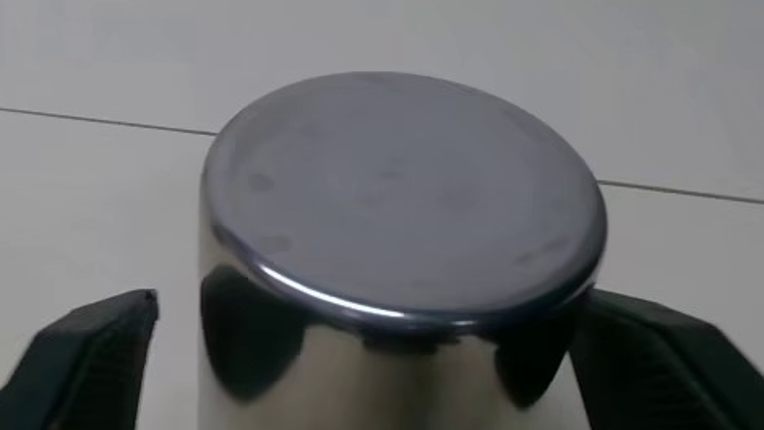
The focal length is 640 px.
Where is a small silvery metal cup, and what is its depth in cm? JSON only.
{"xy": [403, 234], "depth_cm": 7.1}
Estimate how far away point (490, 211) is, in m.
0.075
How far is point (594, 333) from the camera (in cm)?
8.0
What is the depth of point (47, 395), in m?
0.064
